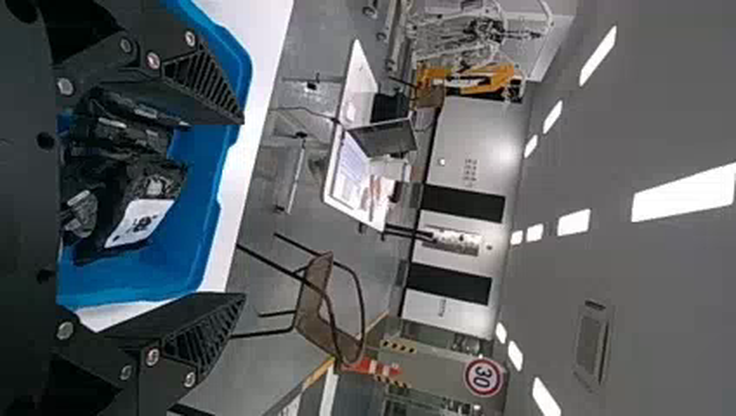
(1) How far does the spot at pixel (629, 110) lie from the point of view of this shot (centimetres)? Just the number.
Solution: 405
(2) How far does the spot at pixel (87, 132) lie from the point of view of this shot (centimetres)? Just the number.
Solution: 36
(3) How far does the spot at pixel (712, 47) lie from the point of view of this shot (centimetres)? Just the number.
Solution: 280
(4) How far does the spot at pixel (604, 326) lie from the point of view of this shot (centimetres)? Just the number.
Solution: 359
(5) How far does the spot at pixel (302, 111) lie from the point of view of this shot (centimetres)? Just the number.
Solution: 267
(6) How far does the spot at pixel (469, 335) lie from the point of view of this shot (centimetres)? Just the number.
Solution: 941
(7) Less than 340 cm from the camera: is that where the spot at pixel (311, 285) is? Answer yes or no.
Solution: Yes.
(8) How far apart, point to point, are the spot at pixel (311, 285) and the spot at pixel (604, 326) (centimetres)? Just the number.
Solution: 313
